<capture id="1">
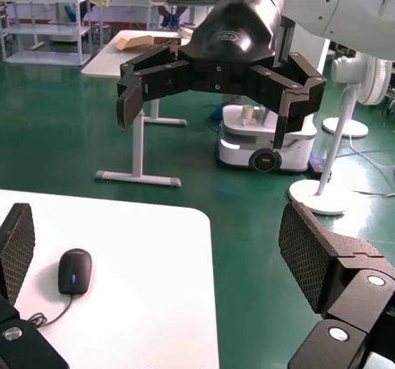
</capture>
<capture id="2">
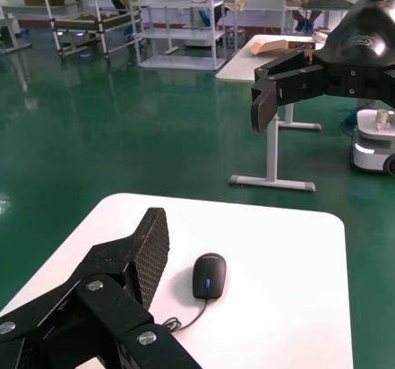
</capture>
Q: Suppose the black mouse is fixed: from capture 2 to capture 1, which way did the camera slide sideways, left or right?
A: right
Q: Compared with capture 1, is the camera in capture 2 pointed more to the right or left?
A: left
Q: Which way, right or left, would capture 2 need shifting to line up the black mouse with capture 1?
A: left
